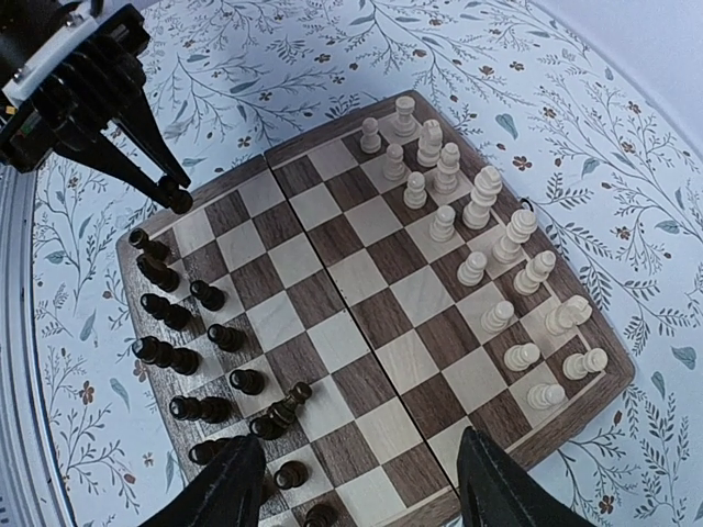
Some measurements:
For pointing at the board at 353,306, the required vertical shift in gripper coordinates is down.
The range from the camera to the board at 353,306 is 227 millimetres.
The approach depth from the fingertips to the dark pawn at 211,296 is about 133 millimetres.
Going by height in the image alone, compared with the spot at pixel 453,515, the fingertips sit higher.
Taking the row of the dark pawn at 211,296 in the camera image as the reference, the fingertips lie below it.
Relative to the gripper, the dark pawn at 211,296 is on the left.
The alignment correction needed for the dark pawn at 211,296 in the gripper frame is 91 millimetres left and 30 millimetres down.
